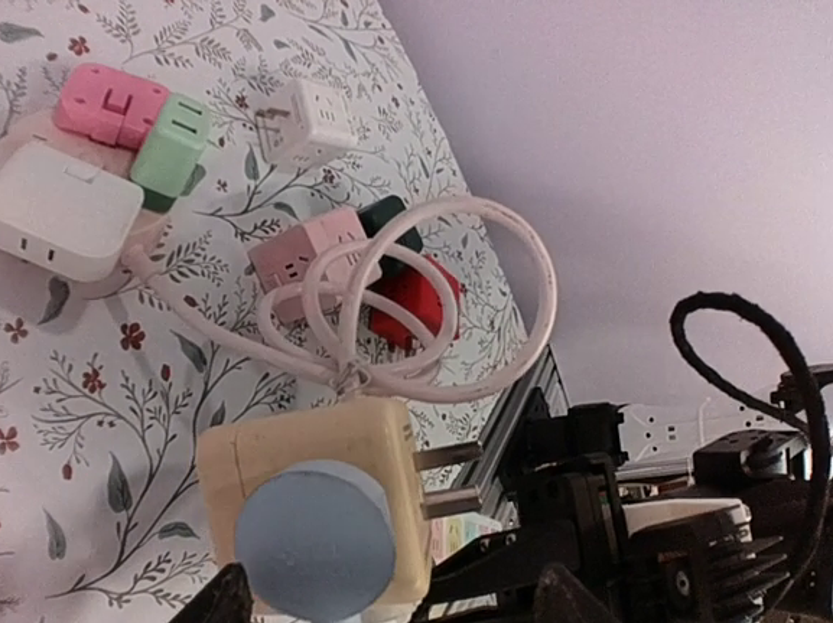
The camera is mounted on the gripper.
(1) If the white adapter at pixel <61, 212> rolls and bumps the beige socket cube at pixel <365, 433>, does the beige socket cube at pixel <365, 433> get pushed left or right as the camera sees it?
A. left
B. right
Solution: B
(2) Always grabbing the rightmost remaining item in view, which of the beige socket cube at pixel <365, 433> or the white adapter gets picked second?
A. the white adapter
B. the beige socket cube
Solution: A
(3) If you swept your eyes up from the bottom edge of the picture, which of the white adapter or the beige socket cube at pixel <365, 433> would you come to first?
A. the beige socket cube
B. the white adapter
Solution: A
